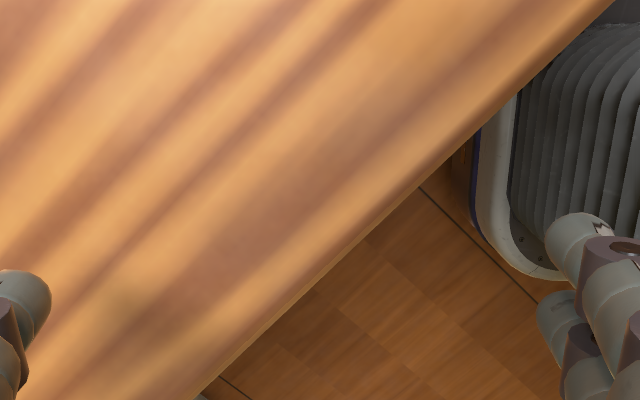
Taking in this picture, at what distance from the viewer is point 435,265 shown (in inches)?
40.08

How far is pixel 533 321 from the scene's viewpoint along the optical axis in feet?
3.51

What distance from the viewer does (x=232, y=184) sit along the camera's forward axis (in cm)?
16.0

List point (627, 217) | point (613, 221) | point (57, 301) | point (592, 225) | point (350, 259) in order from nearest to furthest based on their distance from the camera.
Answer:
1. point (592, 225)
2. point (57, 301)
3. point (627, 217)
4. point (613, 221)
5. point (350, 259)

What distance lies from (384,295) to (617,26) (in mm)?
674

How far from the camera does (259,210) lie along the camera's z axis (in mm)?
164

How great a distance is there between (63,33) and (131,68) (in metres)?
0.02

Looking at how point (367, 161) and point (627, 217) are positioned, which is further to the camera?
point (627, 217)

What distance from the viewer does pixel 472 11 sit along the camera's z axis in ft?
0.47

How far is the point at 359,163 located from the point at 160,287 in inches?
3.41

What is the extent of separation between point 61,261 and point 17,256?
0.01 m

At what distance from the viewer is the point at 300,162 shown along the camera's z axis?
159 mm

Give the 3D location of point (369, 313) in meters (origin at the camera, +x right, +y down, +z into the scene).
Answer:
(0.112, 0.258, 1.052)

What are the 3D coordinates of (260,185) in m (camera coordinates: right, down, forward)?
(-0.021, -0.005, 0.161)

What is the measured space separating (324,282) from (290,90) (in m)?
0.90

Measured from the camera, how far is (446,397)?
1.13 meters

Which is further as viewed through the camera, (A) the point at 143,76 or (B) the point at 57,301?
(B) the point at 57,301

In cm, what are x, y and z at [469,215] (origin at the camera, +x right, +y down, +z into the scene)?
(27.3, 2.8, 84.5)

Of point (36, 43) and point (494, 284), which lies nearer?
point (36, 43)

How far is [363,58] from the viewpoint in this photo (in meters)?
0.15

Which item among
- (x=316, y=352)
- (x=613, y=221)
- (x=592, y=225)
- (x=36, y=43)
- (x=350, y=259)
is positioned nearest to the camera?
(x=592, y=225)

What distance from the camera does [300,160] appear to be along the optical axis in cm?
15.8
